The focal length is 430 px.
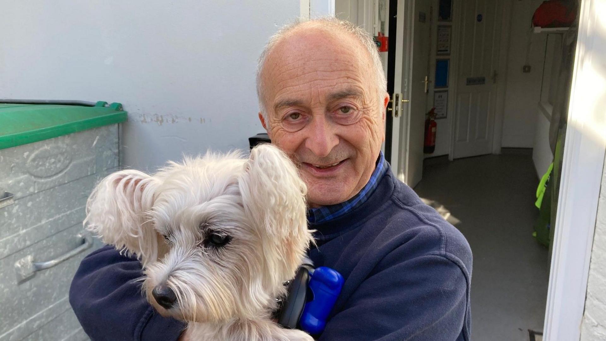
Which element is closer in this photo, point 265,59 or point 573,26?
point 265,59

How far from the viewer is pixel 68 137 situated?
223cm

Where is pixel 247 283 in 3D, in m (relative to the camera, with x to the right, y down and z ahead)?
(-0.14, 0.28, 1.06)

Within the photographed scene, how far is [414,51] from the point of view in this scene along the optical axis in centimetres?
468

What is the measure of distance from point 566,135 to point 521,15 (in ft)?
21.7

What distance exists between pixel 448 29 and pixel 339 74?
684 centimetres

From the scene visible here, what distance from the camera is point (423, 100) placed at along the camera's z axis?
223 inches

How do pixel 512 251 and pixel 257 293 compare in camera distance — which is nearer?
pixel 257 293

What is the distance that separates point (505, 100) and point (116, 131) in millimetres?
7529

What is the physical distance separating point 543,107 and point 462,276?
6.88 meters

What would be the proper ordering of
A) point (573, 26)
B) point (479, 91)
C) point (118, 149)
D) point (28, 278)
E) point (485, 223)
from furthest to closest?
point (479, 91), point (485, 223), point (573, 26), point (118, 149), point (28, 278)

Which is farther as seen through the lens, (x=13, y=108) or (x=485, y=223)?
(x=485, y=223)

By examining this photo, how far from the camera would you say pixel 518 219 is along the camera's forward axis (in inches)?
200

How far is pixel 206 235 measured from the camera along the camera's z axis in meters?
1.04

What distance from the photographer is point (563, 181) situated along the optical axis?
2.18 meters

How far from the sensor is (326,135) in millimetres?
1162

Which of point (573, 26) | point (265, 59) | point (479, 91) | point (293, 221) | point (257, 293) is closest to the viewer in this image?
point (293, 221)

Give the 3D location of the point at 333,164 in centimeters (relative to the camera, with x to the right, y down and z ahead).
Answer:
(8, -2, 119)

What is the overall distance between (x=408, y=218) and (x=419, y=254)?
13cm

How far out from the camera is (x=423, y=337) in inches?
35.9

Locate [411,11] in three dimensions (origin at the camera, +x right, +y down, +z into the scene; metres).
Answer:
(1.10, -1.61, 4.39)

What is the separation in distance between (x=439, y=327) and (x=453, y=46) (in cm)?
729

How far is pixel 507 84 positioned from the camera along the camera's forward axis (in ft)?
26.7
